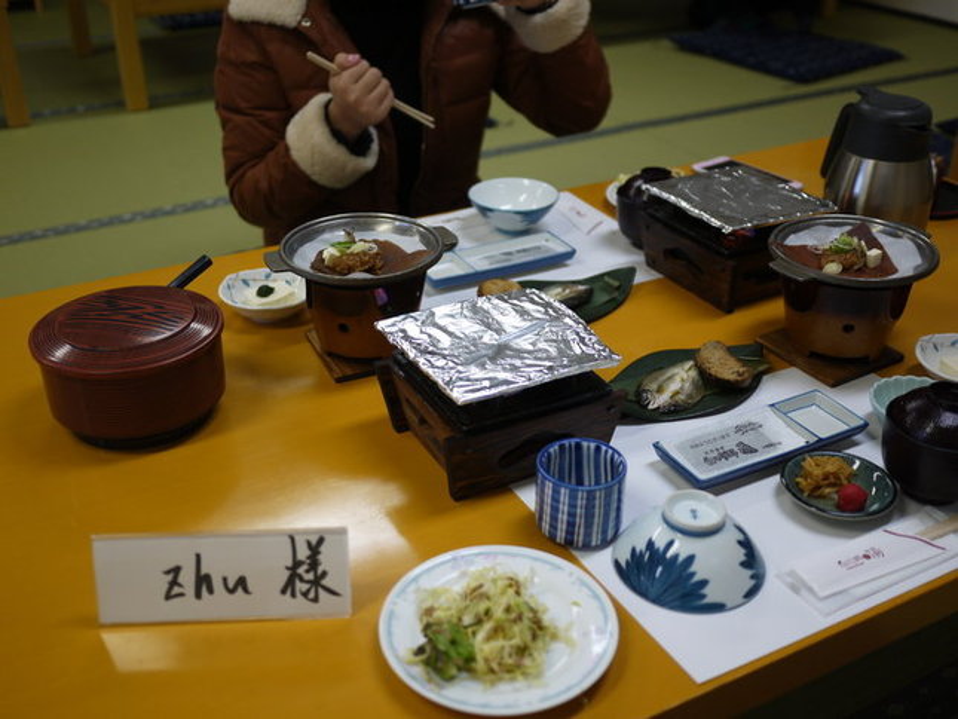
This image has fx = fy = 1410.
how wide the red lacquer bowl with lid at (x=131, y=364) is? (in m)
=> It's about 0.18 m across.
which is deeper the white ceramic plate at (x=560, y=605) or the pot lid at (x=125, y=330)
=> I'd go with the pot lid.
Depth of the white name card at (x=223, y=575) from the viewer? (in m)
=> Its depth is about 1.20 m.
